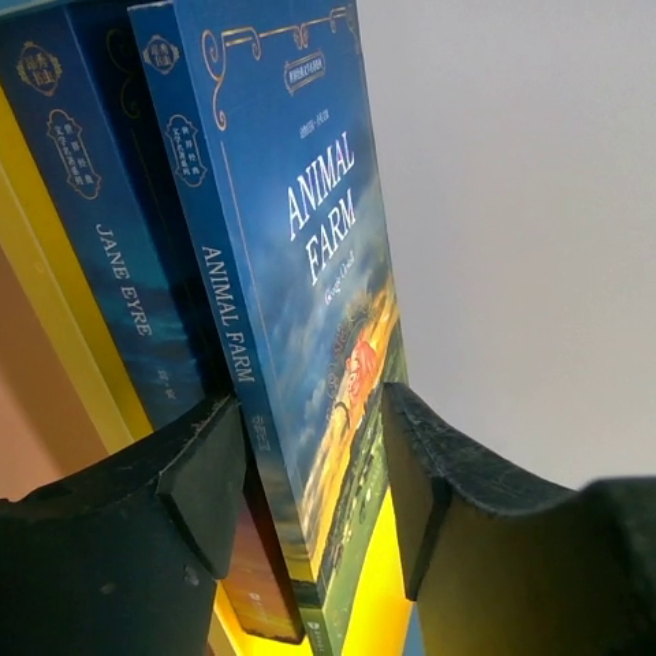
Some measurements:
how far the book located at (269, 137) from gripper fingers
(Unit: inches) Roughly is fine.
Distance is 3 inches.
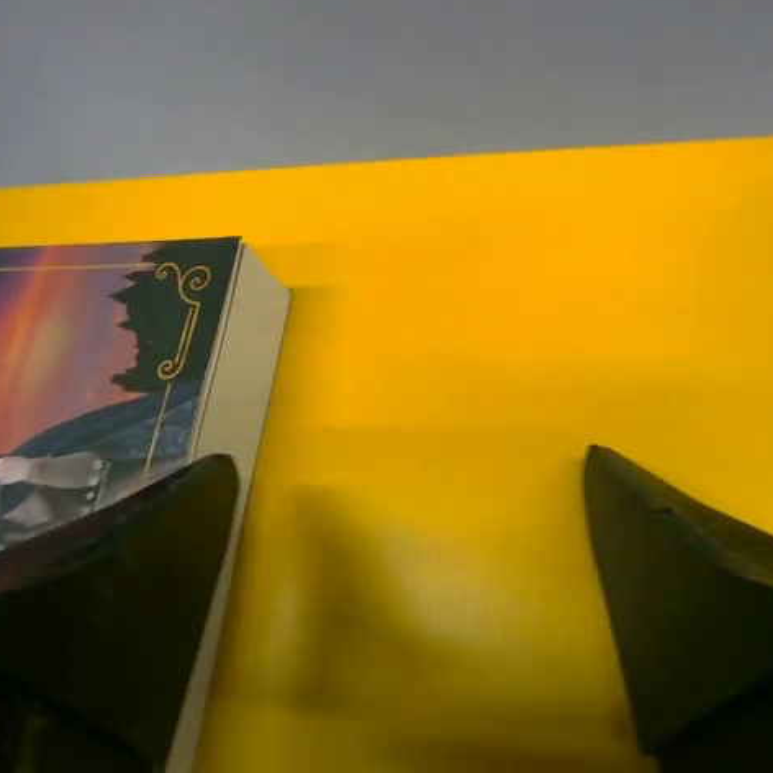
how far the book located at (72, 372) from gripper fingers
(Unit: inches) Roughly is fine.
Distance is 4 inches.
